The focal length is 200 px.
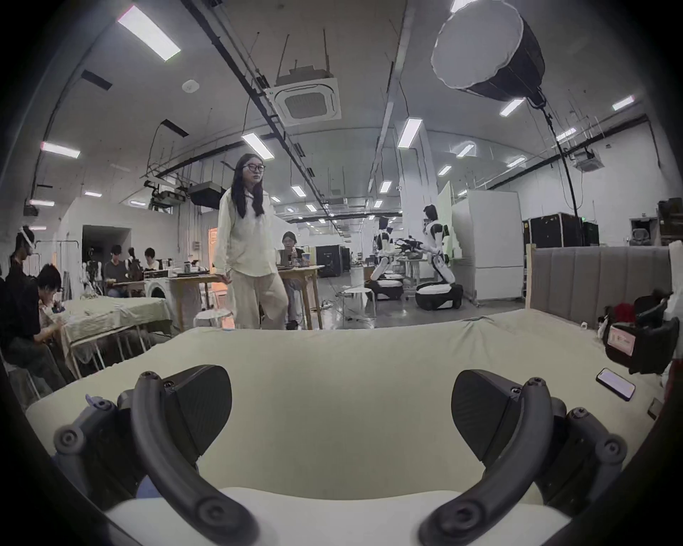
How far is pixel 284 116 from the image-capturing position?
2573 millimetres

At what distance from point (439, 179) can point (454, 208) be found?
393.3 centimetres

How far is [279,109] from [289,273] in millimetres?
2692

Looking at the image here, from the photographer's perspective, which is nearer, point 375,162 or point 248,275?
point 248,275

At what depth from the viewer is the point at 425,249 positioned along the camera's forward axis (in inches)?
102.83

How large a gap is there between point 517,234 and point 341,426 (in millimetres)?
3553

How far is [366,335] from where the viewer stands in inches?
33.38

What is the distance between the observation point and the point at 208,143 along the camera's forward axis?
4115 mm

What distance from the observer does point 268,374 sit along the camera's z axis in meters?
0.55

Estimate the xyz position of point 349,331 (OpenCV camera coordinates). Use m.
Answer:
(0.035, 0.267, 0.907)

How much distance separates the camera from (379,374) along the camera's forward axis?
1.751ft

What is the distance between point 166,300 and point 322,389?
1.84 meters

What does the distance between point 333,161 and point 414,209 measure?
3698 millimetres

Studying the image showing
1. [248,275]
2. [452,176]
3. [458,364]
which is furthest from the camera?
[452,176]

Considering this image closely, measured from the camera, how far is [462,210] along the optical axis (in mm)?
2929

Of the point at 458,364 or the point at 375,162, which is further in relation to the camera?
the point at 375,162

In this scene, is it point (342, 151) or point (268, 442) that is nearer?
point (268, 442)

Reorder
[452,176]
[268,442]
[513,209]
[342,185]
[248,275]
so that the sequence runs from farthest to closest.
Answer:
[342,185]
[452,176]
[513,209]
[248,275]
[268,442]

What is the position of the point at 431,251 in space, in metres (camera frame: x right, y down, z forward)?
(1.248, -0.304, 2.645)

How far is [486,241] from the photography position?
8.269ft

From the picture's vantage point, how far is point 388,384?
477 millimetres

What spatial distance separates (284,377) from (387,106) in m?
4.98

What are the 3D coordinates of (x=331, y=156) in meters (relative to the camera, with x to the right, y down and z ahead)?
(-0.401, -4.265, 6.605)
